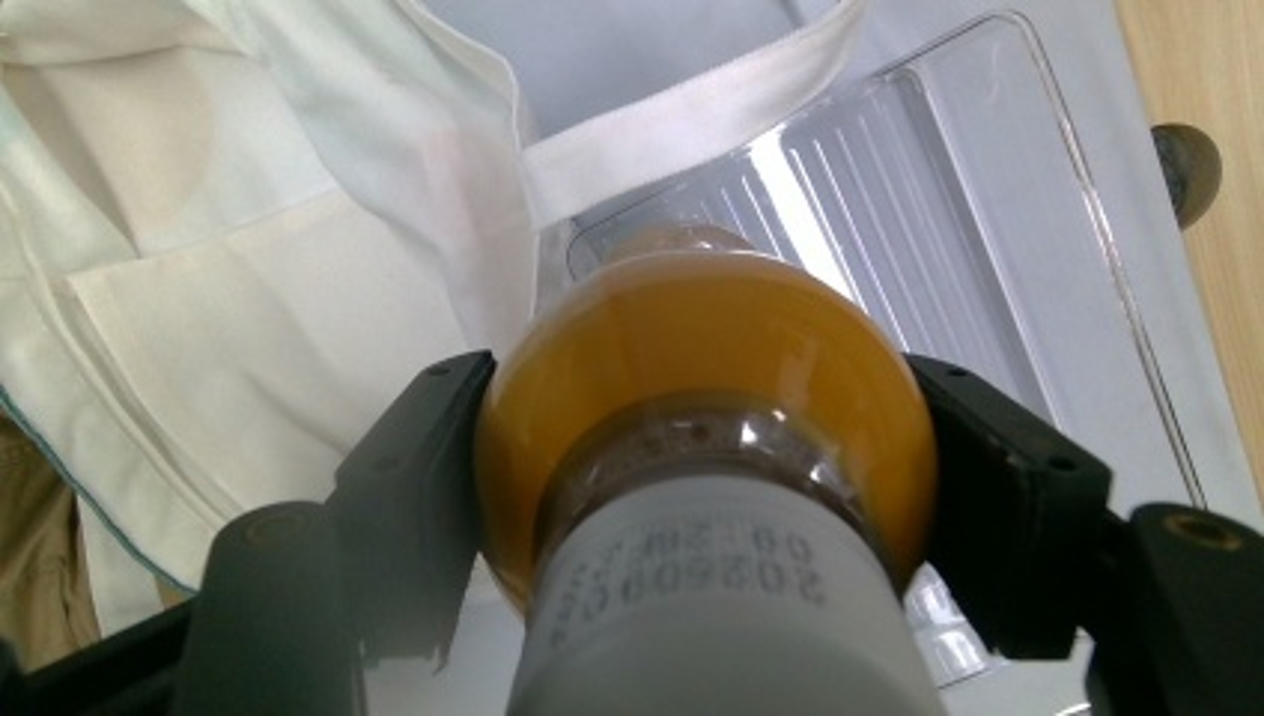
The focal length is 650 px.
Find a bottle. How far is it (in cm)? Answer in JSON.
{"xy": [705, 448], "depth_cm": 6.8}
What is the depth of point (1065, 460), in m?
0.07
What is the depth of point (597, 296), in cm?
7.9
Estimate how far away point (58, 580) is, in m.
0.43
